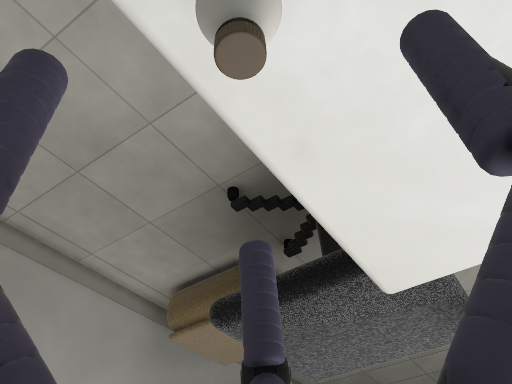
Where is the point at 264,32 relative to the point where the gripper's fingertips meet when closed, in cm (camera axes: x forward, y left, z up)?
(9.1, -0.9, 6.8)

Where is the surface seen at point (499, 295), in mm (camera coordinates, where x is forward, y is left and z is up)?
(57, -34, -14)

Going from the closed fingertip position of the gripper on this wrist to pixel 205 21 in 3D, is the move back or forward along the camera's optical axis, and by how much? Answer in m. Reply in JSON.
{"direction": "forward", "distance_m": 0.096}

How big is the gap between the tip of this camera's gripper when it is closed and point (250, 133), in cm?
28.3

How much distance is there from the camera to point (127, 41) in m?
1.11

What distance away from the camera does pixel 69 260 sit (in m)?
1.79

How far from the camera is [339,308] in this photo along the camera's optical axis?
1.05 meters

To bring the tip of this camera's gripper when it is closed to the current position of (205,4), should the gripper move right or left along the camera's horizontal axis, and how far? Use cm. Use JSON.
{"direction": "left", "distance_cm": 2.3}

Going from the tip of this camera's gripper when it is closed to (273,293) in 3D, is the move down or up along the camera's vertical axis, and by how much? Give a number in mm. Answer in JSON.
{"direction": "down", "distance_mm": 54}

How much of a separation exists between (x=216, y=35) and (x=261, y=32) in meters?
0.02

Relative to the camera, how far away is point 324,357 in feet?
4.18

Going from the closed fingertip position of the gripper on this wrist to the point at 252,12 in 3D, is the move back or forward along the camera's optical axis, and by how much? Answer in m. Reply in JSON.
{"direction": "forward", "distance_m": 0.082}

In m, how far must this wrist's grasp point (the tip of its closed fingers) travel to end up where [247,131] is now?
0.28

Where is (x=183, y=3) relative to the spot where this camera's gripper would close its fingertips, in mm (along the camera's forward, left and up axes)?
(187, 51, 128)

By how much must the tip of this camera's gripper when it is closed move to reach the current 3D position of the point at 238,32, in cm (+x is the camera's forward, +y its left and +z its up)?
(6.3, 0.4, 5.7)

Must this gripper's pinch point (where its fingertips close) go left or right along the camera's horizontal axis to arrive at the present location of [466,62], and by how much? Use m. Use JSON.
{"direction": "right", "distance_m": 0.047}

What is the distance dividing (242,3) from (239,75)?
0.04 m

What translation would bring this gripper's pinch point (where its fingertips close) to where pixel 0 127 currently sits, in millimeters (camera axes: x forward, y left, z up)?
(-47, 46, -4)

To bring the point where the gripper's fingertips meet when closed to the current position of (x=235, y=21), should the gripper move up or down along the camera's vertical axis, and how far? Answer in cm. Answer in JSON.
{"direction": "up", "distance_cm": 6.5}

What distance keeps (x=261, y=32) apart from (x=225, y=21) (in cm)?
1.8
